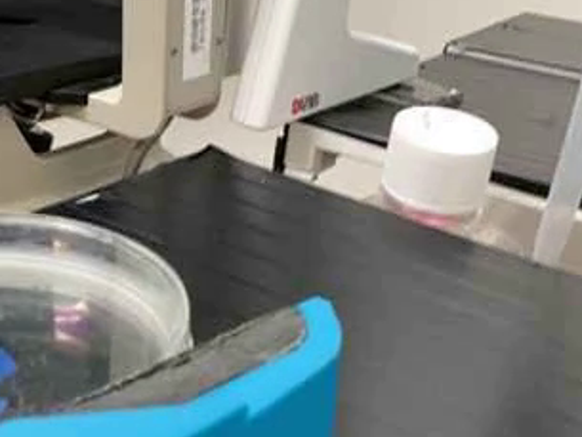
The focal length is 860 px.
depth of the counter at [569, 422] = 0.192m
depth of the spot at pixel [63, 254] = 0.194m
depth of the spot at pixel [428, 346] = 0.218m
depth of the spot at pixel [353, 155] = 0.379m
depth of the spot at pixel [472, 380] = 0.204m
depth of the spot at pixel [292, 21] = 0.350m
